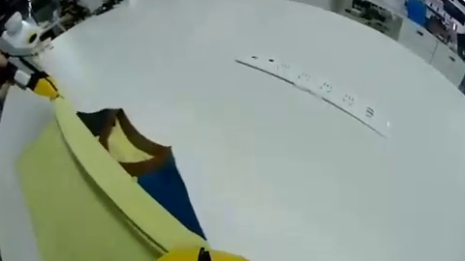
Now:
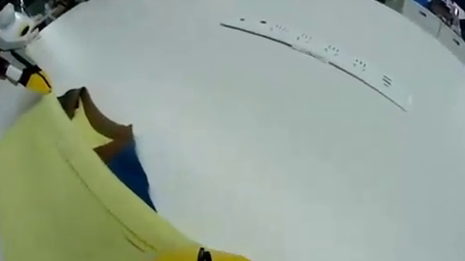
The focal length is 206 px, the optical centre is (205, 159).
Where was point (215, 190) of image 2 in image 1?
[238, 198]
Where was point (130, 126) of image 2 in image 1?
[169, 147]
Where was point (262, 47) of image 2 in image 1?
[269, 85]
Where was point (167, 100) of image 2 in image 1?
[195, 127]
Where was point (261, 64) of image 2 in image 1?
[269, 100]
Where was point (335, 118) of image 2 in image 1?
[324, 146]
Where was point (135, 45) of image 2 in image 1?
[158, 72]
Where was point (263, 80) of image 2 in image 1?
[271, 115]
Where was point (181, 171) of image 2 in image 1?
[212, 184]
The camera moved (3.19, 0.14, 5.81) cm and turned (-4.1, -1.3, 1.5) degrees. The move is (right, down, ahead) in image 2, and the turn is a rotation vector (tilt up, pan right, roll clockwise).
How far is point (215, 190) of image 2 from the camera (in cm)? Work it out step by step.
Match in image 1: (238, 198)
Lens distortion: small
Corrected for the turn = (238, 198) rotated by (4.1, 1.3, -1.5) degrees = (243, 182)
Parallax in x = 243 − 215 = 28 px
Pixels from centre = 243 − 205 = 38 px
Depth = (focal length × move right − pixels from centre × move ahead) ÷ parallax = (206 × 3.19 − 38 × 5.81) ÷ 28 = (657.14 − 220.78) ÷ 28 = 436.36 ÷ 28 = 15.6 cm
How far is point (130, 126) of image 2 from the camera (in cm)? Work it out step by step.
Match in image 1: (169, 147)
Lens distortion: too large to triangulate
Estimated depth ≈ 18.2 cm
